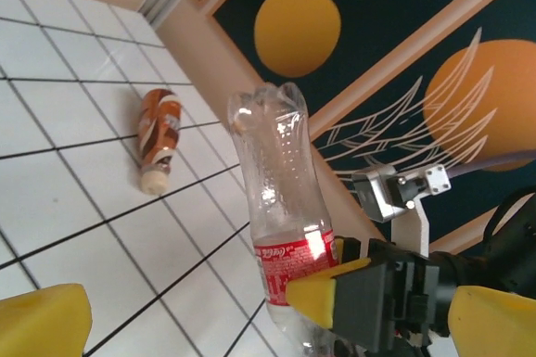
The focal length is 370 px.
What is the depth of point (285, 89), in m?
0.280
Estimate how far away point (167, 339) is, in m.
0.371
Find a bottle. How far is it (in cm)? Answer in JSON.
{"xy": [289, 219], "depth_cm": 26.7}
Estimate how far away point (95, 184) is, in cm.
41.9
